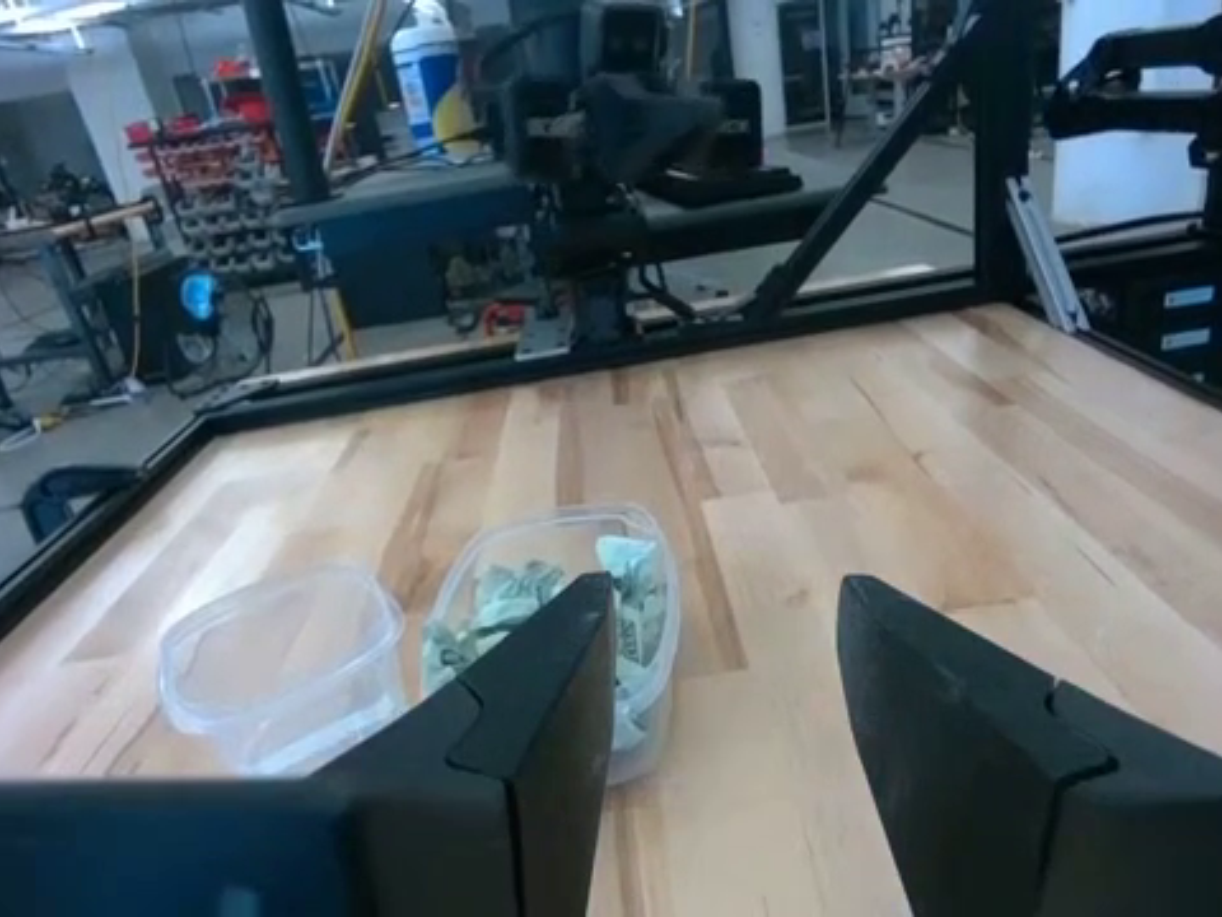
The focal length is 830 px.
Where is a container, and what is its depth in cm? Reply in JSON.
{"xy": [248, 645], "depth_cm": 42.6}
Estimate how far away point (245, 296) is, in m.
3.968
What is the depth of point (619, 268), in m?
0.717
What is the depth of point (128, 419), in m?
3.299
